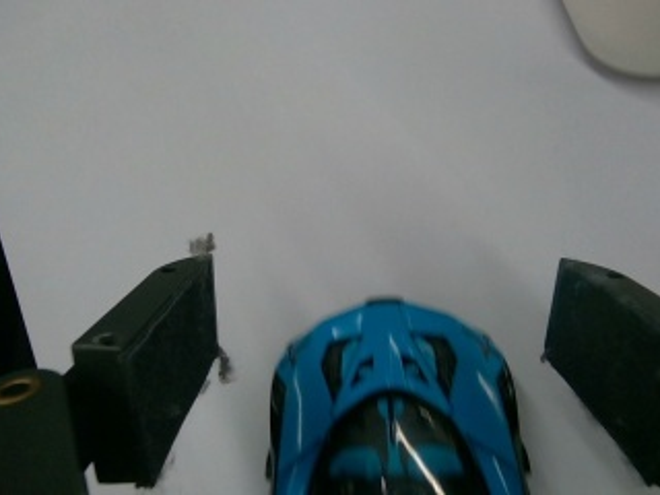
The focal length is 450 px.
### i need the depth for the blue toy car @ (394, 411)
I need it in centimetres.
11.7 centimetres

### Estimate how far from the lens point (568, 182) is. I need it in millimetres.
173 millimetres

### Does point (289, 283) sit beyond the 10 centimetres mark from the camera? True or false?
True

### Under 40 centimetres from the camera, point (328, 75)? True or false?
True

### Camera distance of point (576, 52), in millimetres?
206 millimetres

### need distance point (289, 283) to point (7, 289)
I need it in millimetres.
195 millimetres

